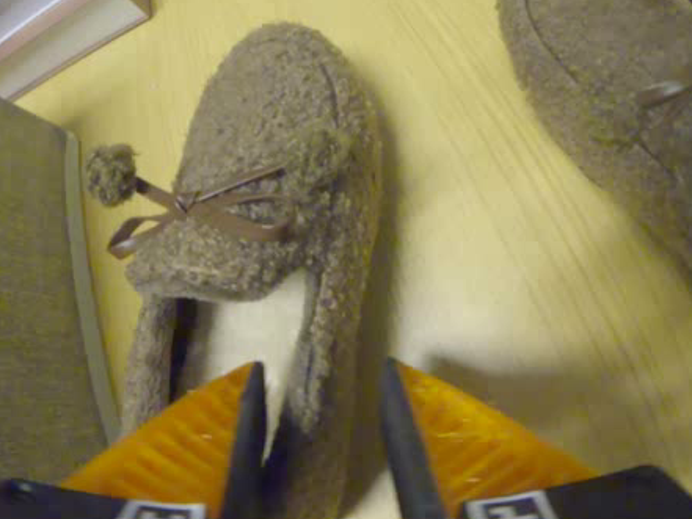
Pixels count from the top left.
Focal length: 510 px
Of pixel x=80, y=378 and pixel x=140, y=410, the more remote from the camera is pixel x=80, y=378.
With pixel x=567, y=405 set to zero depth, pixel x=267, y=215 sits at -0.031 m.
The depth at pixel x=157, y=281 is 0.147 m.
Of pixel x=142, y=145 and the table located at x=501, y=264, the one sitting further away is pixel x=142, y=145.
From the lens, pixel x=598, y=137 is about 0.147 m away.
